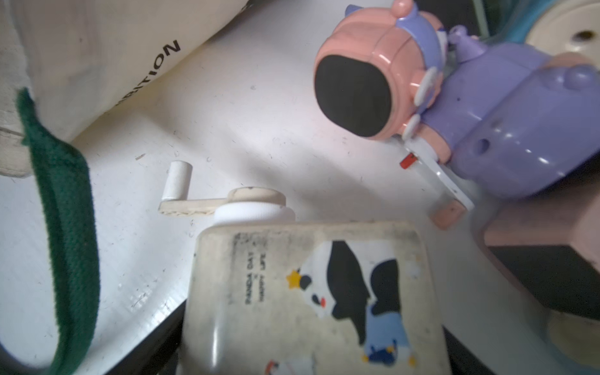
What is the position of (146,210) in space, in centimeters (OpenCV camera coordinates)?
(-11.5, 1.6, 16.3)

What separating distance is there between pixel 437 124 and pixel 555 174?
0.058 meters

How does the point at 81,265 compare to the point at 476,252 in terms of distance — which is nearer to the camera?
the point at 81,265

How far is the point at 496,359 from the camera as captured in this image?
0.135 metres

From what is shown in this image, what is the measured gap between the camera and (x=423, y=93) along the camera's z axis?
0.108 m

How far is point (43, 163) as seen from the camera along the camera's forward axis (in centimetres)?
9.6

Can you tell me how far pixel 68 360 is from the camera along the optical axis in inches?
4.66

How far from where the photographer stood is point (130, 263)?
0.508ft

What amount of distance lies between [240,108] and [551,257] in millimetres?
209

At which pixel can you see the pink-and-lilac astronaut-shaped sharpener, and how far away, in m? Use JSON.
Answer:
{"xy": [478, 121], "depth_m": 0.120}

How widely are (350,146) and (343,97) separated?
4.4 cm

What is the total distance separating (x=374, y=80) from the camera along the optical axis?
0.114 meters

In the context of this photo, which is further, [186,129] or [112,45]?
[186,129]

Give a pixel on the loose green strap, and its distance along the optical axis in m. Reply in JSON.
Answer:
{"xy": [66, 227], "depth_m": 0.104}

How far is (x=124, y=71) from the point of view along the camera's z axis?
124 millimetres

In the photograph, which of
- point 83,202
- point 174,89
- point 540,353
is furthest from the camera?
point 174,89

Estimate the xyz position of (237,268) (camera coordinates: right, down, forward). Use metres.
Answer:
(-0.018, 0.021, 0.062)

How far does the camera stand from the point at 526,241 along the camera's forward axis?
112mm

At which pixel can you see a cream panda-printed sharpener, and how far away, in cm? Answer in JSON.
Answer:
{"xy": [311, 295], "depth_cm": 5.9}

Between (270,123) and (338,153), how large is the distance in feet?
0.196
